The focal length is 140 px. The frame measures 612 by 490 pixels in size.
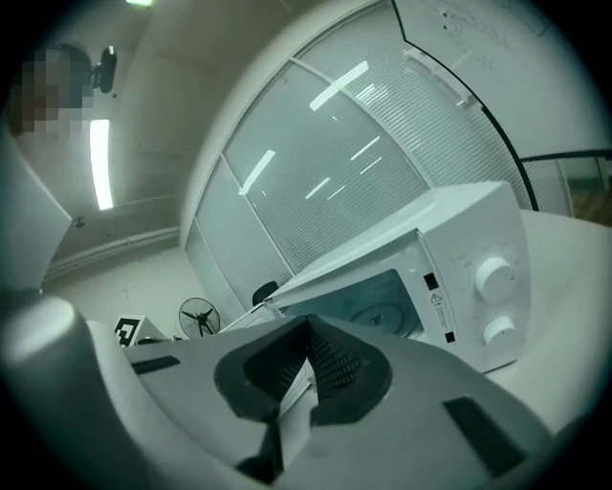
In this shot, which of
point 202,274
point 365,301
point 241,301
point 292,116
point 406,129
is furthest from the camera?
point 202,274

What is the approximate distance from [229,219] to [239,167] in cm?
55.6

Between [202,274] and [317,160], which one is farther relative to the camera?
[202,274]

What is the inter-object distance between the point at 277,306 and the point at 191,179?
2.366m

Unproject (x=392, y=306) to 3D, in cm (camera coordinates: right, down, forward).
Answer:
(23.8, 17.2, 34.2)

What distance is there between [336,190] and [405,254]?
0.798m

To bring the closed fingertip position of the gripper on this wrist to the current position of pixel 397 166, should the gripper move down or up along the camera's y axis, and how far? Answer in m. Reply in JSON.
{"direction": "up", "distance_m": 0.477}

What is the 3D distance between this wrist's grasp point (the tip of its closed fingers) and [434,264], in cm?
13.6

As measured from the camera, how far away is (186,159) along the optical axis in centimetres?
155.3

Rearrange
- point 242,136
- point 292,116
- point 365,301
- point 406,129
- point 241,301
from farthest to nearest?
point 241,301
point 242,136
point 292,116
point 406,129
point 365,301

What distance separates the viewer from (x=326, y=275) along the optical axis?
206 millimetres

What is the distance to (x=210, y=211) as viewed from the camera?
160.5cm

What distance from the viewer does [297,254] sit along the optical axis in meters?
1.117

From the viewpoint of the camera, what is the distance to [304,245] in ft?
3.505

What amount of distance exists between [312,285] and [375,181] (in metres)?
0.761

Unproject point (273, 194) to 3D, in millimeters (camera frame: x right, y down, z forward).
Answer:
(-250, -387, 1087)

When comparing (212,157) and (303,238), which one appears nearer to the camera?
(303,238)

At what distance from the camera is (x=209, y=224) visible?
1680 millimetres

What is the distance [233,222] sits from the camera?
1.413 metres

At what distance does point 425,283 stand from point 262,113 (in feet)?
4.858

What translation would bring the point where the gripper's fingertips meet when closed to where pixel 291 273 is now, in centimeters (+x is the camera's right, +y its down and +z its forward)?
(-11.5, 19.4, 108.6)

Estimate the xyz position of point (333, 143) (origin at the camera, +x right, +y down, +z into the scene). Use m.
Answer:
(0.170, -0.624, 0.778)

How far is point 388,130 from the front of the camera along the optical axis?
0.610 meters

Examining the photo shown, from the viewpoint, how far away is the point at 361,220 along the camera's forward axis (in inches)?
32.72

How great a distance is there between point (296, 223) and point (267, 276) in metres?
0.629

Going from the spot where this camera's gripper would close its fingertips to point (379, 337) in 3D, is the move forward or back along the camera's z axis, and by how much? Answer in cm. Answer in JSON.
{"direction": "back", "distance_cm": 4.1}
